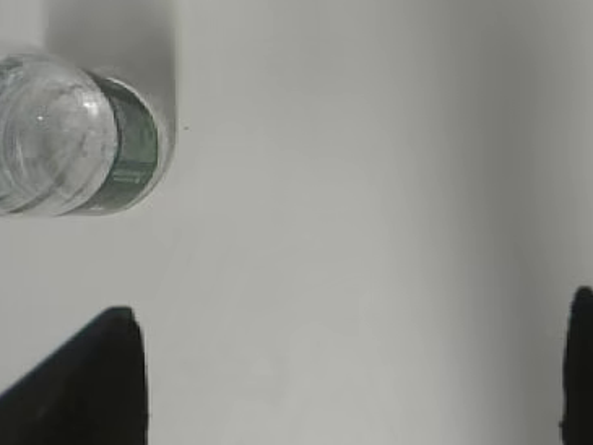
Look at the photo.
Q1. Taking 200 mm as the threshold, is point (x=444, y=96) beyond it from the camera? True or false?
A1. True.

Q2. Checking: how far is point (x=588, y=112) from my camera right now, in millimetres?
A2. 358 mm.

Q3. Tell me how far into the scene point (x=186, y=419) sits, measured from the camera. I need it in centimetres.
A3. 38.0 cm.

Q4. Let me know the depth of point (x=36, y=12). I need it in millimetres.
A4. 382 mm.

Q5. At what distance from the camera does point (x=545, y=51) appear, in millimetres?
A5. 359 mm.

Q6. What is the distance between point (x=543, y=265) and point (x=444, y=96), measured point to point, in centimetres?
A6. 9.1 cm.

